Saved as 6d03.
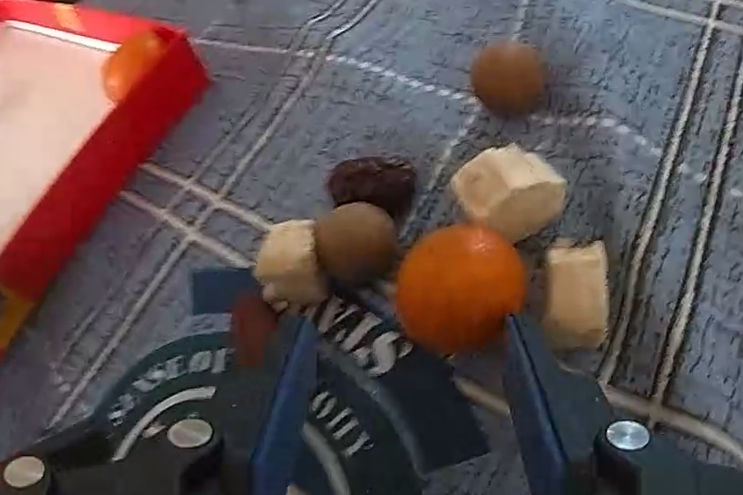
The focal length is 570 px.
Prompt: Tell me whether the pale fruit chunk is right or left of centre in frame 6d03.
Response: right

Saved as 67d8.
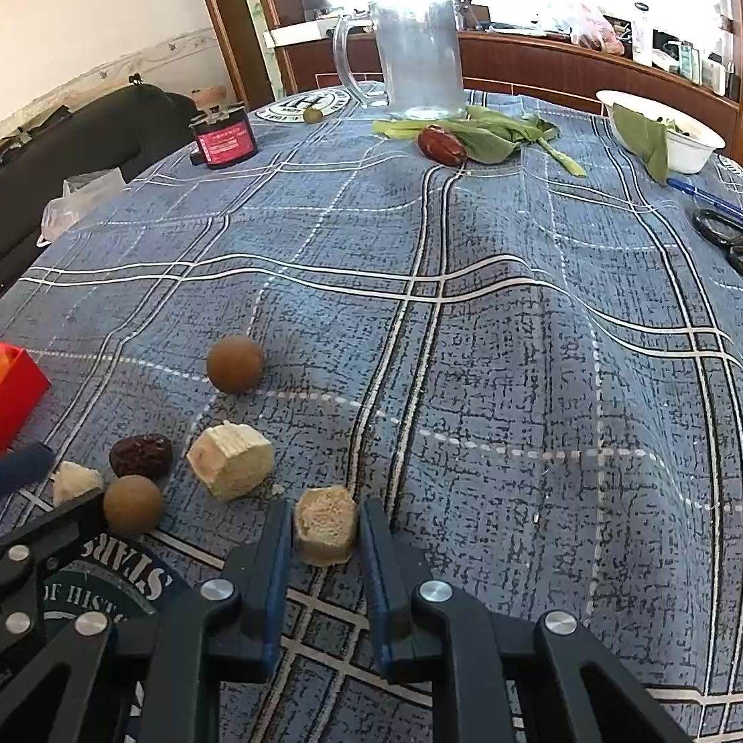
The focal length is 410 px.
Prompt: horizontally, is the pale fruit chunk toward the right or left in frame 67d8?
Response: left

